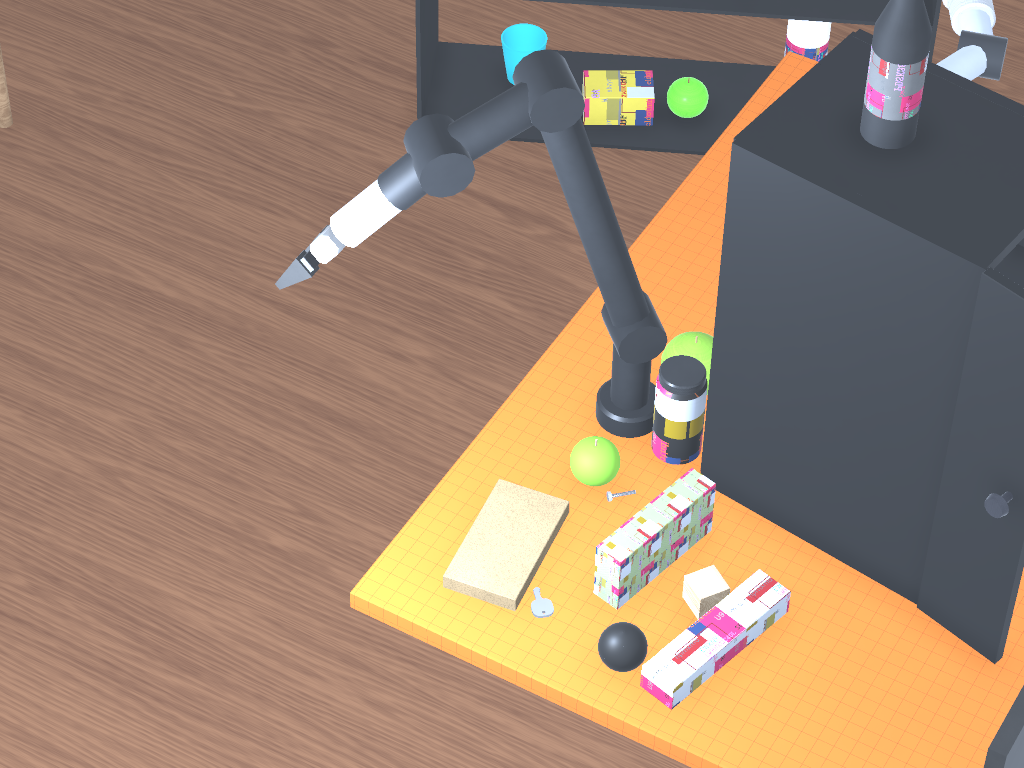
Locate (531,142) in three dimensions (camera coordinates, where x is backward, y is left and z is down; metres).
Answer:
(-4.716, -0.035, -0.432)

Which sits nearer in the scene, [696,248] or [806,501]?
[806,501]

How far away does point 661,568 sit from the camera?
10.167 feet

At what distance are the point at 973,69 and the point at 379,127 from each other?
1.65m

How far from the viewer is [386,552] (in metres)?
3.12

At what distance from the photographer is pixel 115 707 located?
3.83 meters

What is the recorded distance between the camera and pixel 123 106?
477.0cm

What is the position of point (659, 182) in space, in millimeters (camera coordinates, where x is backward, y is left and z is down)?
(-4646, -260, -355)

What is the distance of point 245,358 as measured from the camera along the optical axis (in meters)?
4.33

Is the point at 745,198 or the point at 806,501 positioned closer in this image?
the point at 745,198

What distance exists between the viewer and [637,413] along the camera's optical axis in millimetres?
3237

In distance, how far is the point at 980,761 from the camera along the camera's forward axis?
2.92m

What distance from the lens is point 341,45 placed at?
192.93 inches

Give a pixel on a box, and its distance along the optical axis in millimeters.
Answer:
(506,544), 3105 millimeters

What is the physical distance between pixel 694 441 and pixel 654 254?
379mm

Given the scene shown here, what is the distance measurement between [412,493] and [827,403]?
1.27 m

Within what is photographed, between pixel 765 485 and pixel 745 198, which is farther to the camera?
pixel 765 485

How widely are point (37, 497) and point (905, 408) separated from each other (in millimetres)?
1700
